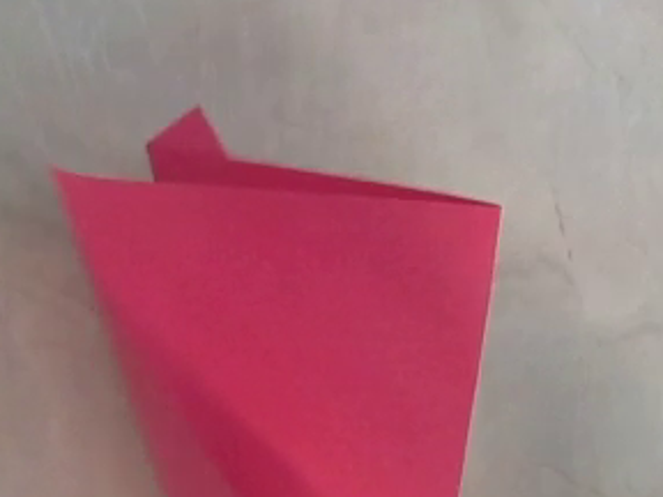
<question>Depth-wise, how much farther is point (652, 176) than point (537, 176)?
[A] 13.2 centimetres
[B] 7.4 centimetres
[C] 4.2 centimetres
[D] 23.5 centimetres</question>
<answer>[C] 4.2 centimetres</answer>
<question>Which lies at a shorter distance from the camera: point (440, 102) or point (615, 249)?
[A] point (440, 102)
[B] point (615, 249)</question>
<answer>[A] point (440, 102)</answer>
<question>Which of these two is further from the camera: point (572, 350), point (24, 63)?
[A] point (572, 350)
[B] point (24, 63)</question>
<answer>[A] point (572, 350)</answer>
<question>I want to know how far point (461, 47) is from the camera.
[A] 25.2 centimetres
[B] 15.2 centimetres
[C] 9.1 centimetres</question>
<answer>[A] 25.2 centimetres</answer>
